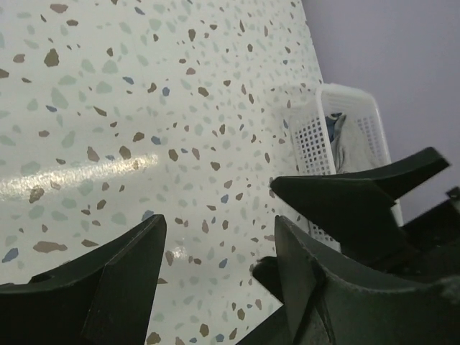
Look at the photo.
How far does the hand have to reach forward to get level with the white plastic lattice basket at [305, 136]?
346 mm.
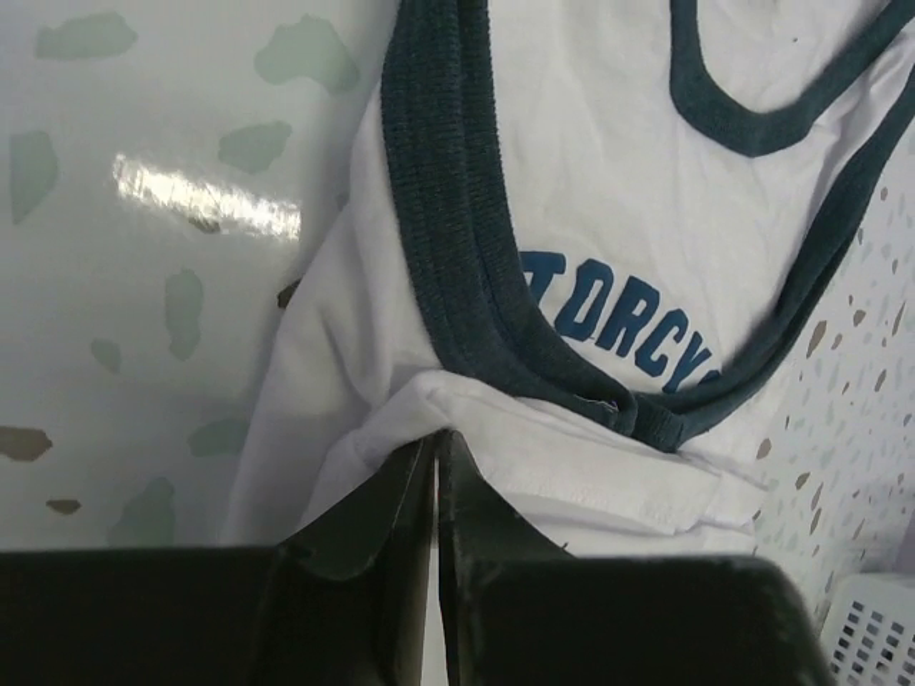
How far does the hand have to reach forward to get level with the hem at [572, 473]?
7 mm.
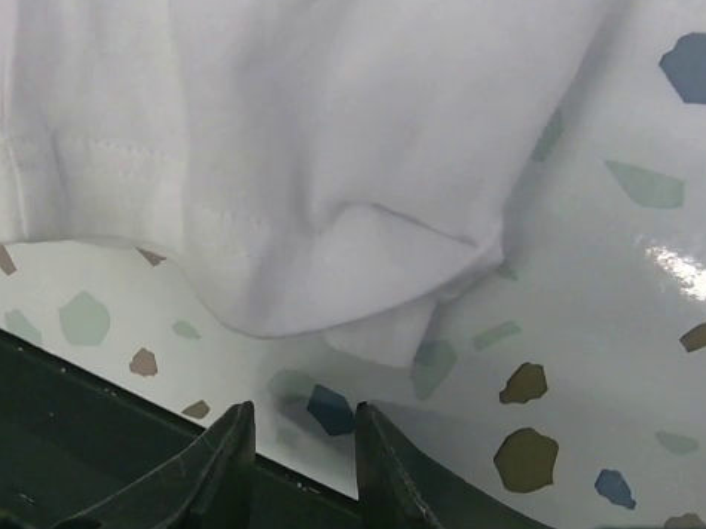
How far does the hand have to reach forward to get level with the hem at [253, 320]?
6 mm.
